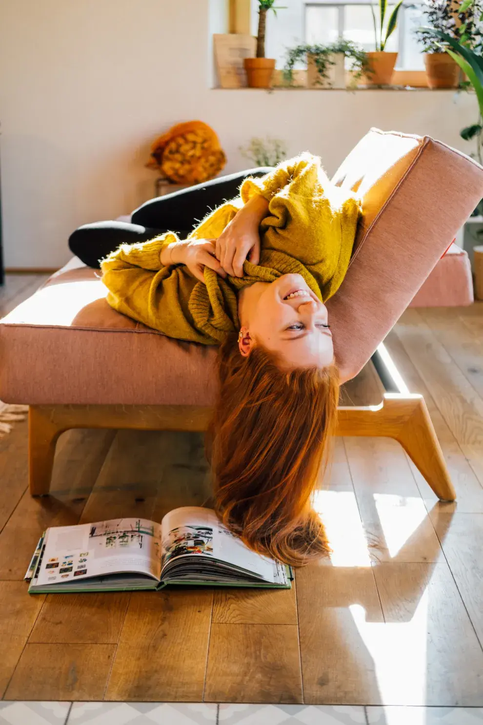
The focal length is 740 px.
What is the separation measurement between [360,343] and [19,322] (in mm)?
816

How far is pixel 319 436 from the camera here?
1.55 meters

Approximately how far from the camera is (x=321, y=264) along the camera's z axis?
5.37ft

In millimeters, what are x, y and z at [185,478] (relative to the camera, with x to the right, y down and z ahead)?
(-153, 316, 2014)

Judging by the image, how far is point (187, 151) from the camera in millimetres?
3924

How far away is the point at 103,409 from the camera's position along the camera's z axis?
182 cm

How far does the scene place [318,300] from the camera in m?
1.58

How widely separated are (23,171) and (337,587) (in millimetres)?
3430

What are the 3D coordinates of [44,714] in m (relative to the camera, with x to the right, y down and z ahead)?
(-0.32, 0.57, 1.19)

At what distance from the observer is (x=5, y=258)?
440 centimetres

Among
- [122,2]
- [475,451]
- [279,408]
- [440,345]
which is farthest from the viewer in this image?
[122,2]

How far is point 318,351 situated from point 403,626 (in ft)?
1.84

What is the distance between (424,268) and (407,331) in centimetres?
170

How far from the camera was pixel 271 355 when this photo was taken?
153cm

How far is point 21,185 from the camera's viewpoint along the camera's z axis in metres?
4.25

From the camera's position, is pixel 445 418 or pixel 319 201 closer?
pixel 319 201

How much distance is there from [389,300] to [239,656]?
34.0 inches

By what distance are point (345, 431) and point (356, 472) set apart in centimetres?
28

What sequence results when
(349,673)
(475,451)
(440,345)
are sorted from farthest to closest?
1. (440,345)
2. (475,451)
3. (349,673)

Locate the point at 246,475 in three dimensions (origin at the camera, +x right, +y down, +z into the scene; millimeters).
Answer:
(11, 243, 1583)

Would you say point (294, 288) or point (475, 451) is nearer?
point (294, 288)

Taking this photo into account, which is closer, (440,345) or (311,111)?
(440,345)

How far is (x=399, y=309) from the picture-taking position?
68.9 inches
